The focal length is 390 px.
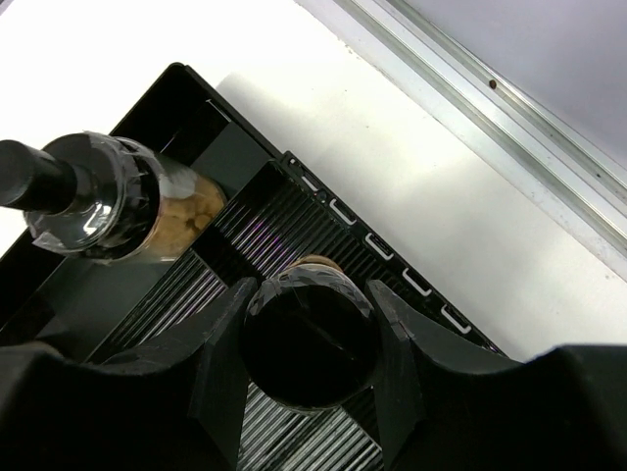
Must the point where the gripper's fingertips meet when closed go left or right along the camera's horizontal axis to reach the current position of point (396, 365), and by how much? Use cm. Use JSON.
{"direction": "right", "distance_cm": 2.0}

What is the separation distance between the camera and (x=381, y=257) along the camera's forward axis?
0.206 meters

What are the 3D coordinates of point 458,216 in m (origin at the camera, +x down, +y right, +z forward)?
(-0.011, 0.096, 0.249)

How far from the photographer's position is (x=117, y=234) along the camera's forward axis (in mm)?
169

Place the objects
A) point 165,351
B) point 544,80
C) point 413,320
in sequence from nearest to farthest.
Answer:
1. point 165,351
2. point 413,320
3. point 544,80

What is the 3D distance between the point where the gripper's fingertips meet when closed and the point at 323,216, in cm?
10.9

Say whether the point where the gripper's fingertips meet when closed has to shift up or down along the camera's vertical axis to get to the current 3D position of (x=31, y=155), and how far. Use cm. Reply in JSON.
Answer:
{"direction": "up", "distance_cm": 4.9}

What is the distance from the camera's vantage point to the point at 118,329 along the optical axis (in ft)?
0.761

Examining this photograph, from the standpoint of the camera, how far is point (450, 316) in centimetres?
19.8

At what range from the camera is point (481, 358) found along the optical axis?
0.235ft

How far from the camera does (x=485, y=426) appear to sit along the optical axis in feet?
0.167

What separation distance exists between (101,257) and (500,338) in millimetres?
230

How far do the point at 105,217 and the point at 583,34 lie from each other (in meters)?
0.260

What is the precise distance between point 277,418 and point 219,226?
0.431 feet

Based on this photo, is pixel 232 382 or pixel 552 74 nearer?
pixel 232 382

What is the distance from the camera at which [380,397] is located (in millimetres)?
114

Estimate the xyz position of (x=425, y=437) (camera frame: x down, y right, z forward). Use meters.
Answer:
(0.036, 0.021, 0.068)

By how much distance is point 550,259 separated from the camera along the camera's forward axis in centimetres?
23.8

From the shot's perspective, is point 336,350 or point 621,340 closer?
point 336,350

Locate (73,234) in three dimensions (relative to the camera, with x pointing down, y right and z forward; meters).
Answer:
(0.000, -0.101, 0.163)

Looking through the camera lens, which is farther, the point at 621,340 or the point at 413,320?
the point at 621,340

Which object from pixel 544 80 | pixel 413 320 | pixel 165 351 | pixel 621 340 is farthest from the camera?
pixel 544 80

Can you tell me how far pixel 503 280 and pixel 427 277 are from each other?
4.6 centimetres

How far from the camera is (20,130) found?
1.013 ft

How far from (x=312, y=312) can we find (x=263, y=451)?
0.620 ft

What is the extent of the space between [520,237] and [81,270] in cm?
30.8

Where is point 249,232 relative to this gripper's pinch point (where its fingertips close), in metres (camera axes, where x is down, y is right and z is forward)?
(-0.022, -0.038, 0.095)
